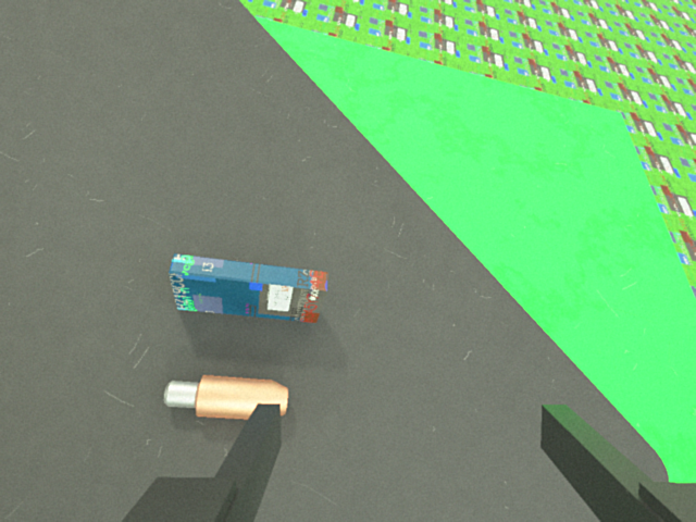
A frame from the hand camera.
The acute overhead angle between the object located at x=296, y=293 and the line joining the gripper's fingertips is 0 degrees.
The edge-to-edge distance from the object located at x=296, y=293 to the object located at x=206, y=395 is 3.5 centimetres.
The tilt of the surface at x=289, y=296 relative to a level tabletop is 90 degrees.
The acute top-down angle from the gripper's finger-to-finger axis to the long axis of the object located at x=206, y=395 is 0 degrees.
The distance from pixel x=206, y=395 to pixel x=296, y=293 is 5.7 centimetres.
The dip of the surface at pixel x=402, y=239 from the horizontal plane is 0 degrees.
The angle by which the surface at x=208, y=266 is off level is 0 degrees.
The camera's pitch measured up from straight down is 36 degrees.
